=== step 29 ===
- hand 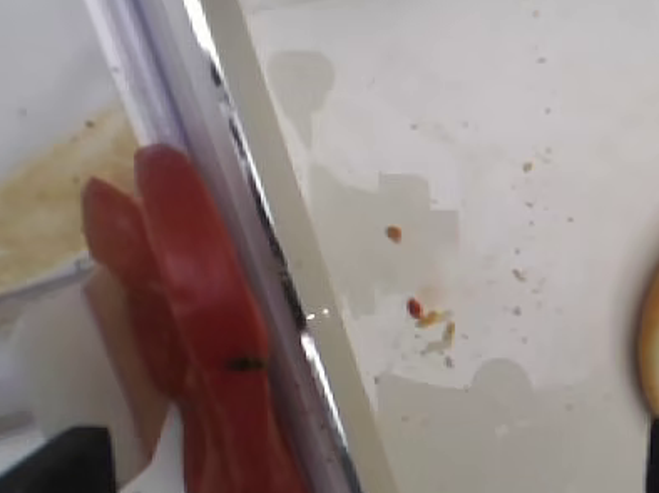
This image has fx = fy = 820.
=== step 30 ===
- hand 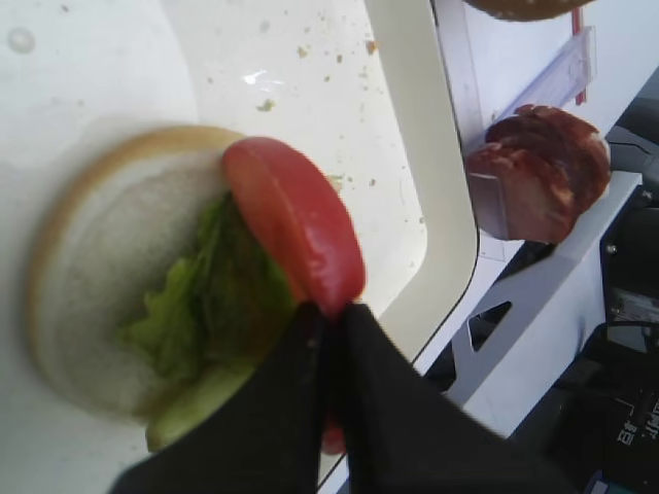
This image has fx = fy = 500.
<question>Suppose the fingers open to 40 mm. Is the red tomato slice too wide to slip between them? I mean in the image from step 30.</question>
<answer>no</answer>
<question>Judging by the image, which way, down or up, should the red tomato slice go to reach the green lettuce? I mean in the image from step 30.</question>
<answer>down</answer>
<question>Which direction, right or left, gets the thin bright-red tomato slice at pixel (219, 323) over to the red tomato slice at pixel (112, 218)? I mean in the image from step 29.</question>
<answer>left</answer>
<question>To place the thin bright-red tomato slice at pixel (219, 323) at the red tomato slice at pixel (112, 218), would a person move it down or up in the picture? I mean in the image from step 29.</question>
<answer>up</answer>
